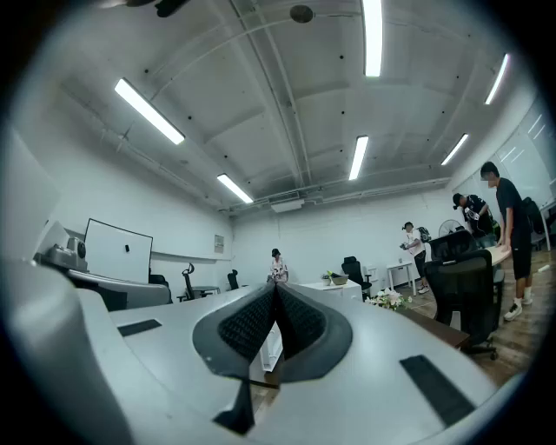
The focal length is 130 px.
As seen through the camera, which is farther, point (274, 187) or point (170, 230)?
point (274, 187)

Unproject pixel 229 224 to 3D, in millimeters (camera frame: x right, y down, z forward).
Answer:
(-1860, 148, 4839)

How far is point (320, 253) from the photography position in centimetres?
375.6

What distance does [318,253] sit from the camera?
3.771 m

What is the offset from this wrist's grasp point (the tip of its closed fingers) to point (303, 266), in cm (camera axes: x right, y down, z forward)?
(76.2, 132.2, 369.8)

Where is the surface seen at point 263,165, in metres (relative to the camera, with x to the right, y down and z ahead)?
(-0.378, -1.403, 3.180)

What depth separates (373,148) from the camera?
2847 mm

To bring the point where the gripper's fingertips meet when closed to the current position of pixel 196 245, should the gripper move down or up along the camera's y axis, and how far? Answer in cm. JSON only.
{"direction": "down", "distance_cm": 63.6}

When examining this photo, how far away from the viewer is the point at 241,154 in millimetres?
2743

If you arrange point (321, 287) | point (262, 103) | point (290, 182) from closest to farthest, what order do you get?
point (321, 287)
point (262, 103)
point (290, 182)

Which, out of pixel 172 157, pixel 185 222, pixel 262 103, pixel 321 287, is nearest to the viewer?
pixel 321 287

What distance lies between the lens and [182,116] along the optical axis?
5.179 ft

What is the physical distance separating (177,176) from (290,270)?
3953mm

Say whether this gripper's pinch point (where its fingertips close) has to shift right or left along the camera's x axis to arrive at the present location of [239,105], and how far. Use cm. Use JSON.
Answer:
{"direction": "left", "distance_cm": 64.3}

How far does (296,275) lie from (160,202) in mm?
4113

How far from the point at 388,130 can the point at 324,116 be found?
1806 mm

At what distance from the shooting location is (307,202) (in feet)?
14.295

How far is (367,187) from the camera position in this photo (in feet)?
12.101

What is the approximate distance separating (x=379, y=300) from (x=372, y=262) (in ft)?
11.227

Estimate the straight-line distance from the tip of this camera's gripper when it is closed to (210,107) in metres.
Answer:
2.704

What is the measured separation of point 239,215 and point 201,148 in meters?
3.231

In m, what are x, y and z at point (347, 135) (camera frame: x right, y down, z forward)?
(1.595, -1.996, 2.544)

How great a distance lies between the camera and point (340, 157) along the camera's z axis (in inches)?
126.57

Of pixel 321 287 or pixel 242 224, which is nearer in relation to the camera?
pixel 321 287

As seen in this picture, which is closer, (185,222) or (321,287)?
(321,287)

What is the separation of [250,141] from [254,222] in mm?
2905

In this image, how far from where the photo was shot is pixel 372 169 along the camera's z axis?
12.066ft
